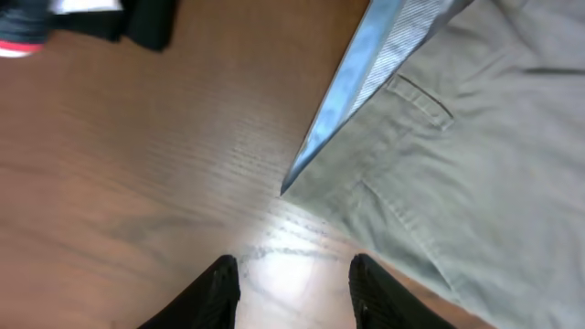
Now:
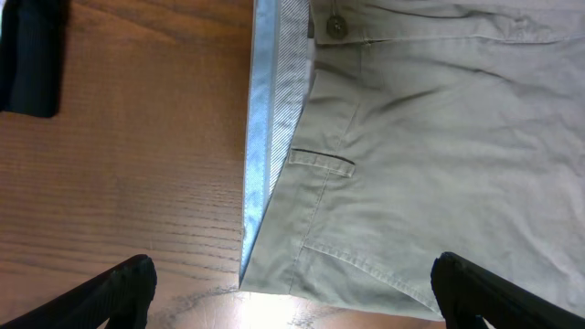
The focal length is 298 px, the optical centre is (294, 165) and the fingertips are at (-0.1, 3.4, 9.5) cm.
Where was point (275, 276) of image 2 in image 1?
[322, 197]
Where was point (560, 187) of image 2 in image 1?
out of view
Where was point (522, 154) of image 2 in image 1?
out of view
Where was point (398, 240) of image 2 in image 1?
[455, 214]
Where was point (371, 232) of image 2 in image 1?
[433, 194]
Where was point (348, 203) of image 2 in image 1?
[426, 156]
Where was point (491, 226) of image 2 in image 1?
[555, 239]
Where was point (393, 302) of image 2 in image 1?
[419, 267]
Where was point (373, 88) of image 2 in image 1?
[526, 43]
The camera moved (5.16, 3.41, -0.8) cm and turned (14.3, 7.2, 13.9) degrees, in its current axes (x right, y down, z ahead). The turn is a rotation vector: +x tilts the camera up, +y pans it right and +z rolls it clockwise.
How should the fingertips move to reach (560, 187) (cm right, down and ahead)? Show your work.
In image 1: out of view, so can't triangulate
Depth ≈ 23.8 cm
Right of the camera ≈ 21.5 cm
Down from the camera ≈ 1.8 cm
Offset = (right, down, depth) - fingertips = (21.5, 1.8, 23.8) - (-0.1, 3.4, 9.5) = (21.6, -1.6, 14.3) cm
Between the fingers? no
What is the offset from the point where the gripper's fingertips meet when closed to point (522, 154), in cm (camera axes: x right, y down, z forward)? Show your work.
In image 1: out of view, so can't triangulate
Depth ≈ 23.3 cm
Right of the camera ≈ 18.0 cm
Down from the camera ≈ -0.8 cm
Offset = (right, down, depth) - fingertips = (18.0, -0.8, 23.3) - (-0.1, 3.4, 9.5) = (18.1, -4.2, 13.8) cm
Between the fingers? no
